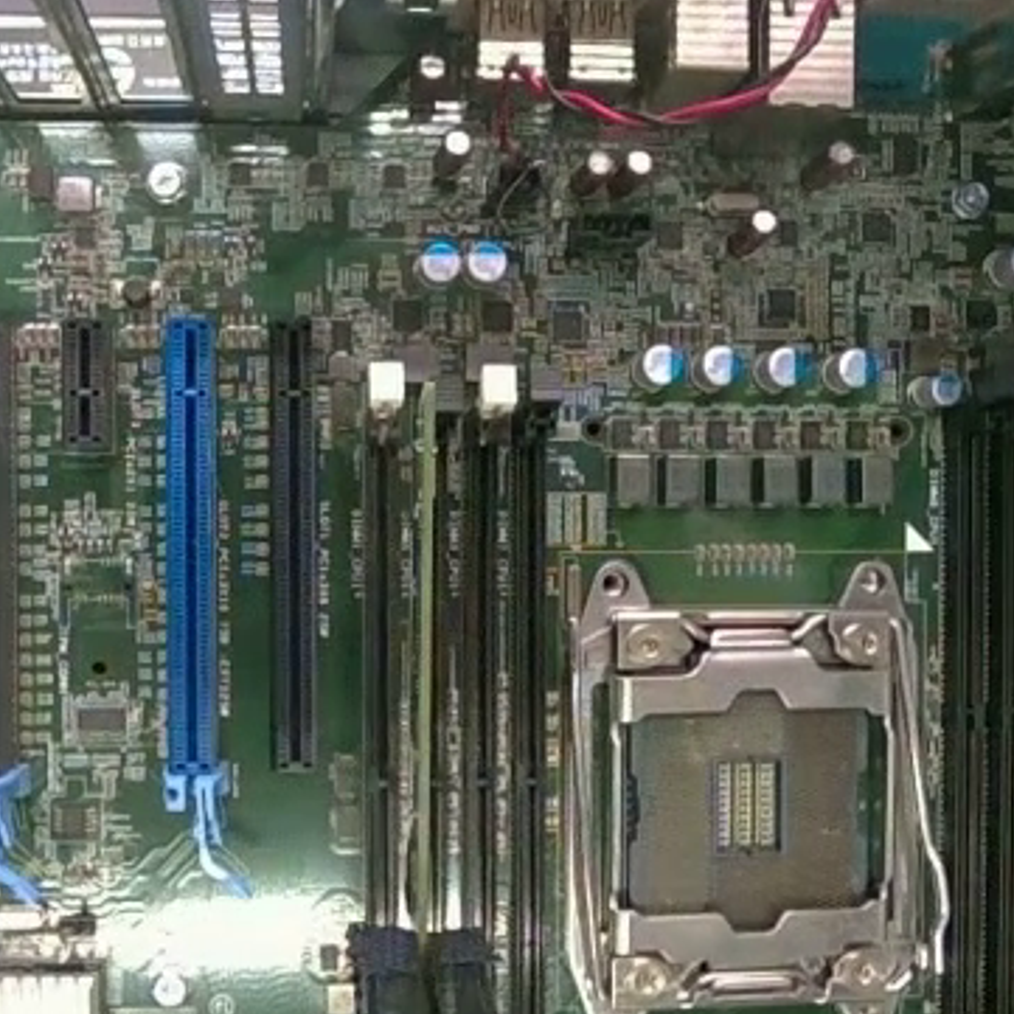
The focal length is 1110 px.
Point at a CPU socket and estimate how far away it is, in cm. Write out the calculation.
Position in the image: (745, 807)
Opposite edges: (747, 611), (760, 1004)
Size in the image = √((760 − 747)² + (1004 − 611)²) = 393 px
Physical size ≈ 8.3 cm
Distance from the camera = focal length × physical size ÷ size in the image = 1110 × 8.3 ÷ 393 = 23.4 cm
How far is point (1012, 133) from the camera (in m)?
0.238
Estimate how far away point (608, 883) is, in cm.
23.2
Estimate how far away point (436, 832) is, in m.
0.230
